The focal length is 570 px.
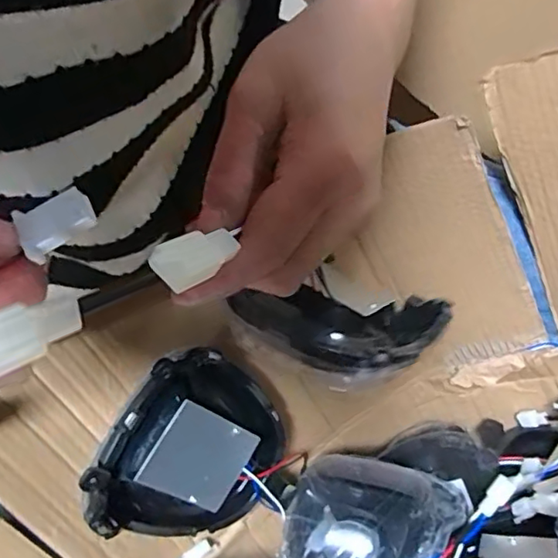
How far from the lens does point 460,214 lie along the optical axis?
40.1 centimetres

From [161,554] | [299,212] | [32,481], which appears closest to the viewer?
[299,212]

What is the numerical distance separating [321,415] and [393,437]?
0.271 ft

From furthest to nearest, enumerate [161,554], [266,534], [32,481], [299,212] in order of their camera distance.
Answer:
1. [266,534]
2. [161,554]
3. [32,481]
4. [299,212]

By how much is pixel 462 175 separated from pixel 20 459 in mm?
339

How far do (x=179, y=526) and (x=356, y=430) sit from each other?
0.181m

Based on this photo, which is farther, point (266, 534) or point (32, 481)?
point (266, 534)

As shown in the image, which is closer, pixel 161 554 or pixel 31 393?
pixel 31 393

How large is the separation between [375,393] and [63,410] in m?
0.258

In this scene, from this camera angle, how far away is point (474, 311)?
449 mm

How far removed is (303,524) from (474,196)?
0.891 feet

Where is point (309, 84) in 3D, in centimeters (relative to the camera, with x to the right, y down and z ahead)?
(1.0, -6.1, 18.8)

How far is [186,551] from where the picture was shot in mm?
431

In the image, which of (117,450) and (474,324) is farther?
(474,324)

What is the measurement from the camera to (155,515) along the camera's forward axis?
39.9cm

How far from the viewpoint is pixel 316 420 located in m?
0.484

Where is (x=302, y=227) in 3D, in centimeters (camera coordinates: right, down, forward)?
(0.8, -1.6, 18.9)

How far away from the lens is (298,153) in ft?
0.601

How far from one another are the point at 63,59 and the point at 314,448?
376 mm

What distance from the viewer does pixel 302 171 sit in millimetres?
183

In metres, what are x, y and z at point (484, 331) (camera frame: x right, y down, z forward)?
(0.172, 0.045, 0.459)

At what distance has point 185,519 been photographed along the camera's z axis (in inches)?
16.15

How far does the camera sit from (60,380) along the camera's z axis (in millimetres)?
382
